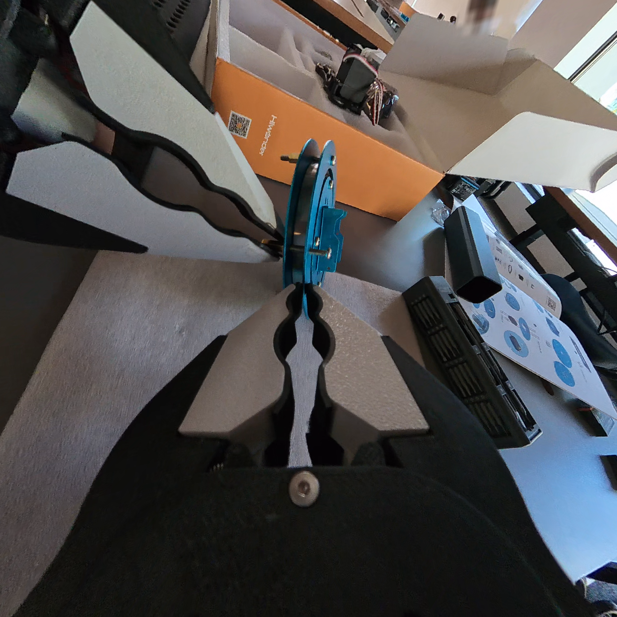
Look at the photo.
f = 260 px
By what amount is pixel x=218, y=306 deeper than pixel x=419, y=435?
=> Roughly 0.127 m farther from the camera.
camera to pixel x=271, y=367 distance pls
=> Somewhere near 0.082 m.
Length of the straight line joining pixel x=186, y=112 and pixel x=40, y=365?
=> ~0.140 m
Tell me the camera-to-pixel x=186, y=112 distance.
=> 0.097 m.
